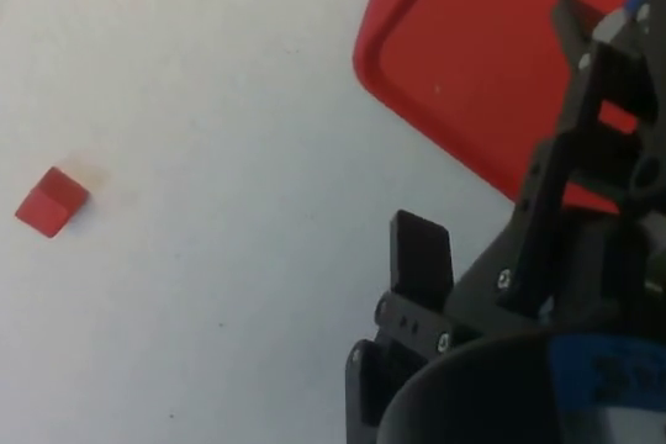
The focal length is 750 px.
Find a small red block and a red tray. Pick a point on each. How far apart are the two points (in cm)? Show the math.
Small red block: at (54, 200), depth ≈ 49.0 cm
Red tray: at (456, 51), depth ≈ 45.8 cm
Gap across the image ≈ 27.3 cm
Depth gap = 49.0 - 45.8 = 3.2 cm
Straight-line distance = √(gap across the image² + depth gap²) = √(27.3² + 3.2²) = 27.5 cm
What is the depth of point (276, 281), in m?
0.561
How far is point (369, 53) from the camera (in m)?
0.449
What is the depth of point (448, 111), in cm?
48.0
